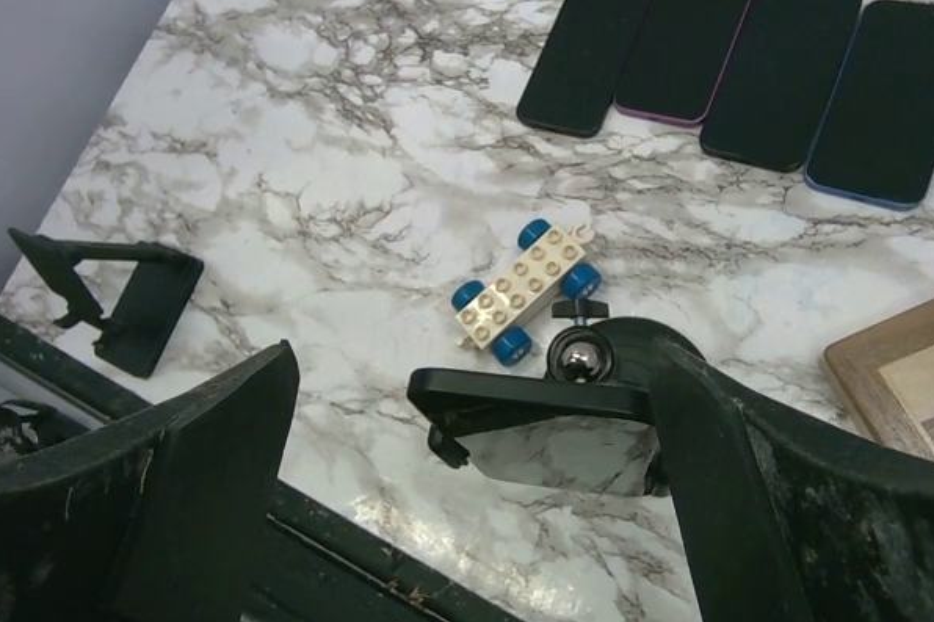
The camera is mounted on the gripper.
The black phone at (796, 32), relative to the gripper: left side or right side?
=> right
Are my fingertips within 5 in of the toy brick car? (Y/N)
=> N
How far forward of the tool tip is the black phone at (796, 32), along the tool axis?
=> around 13 in
